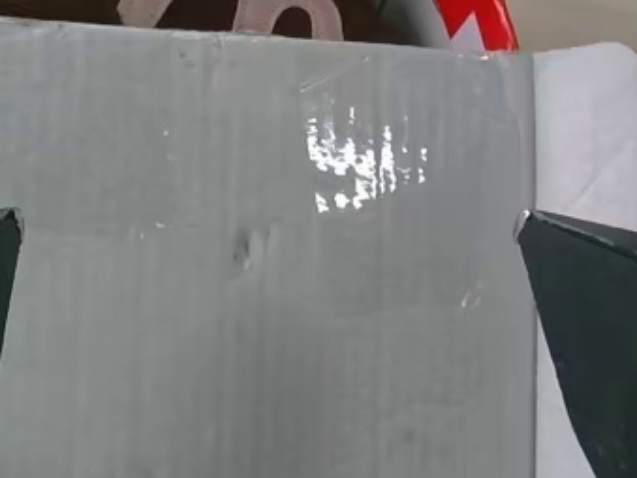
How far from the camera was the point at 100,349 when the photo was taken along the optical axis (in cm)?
13.4

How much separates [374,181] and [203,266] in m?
0.038

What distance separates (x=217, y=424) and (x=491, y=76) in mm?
88

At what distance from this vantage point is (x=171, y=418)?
13.7cm

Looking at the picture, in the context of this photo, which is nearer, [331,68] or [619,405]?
[619,405]

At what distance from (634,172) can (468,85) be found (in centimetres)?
3.5

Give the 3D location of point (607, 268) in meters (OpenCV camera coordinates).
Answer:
(0.032, 0.003, 0.090)

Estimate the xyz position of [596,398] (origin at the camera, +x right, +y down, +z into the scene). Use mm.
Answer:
(32, 18, 91)

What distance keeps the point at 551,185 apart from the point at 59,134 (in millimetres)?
97

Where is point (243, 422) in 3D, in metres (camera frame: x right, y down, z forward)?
(-0.014, 0.034, 0.140)

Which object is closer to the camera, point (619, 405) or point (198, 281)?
point (619, 405)

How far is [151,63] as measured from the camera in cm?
14.0

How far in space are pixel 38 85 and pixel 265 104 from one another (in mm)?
44

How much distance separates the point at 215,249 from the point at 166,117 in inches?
1.07

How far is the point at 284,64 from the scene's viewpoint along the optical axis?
14.6 cm

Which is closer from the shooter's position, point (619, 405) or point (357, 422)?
point (619, 405)

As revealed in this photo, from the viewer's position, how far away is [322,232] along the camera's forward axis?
0.146 m

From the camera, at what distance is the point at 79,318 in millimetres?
134

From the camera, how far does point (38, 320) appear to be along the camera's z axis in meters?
0.132

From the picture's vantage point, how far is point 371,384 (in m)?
0.146

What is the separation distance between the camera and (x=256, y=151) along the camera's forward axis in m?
0.144
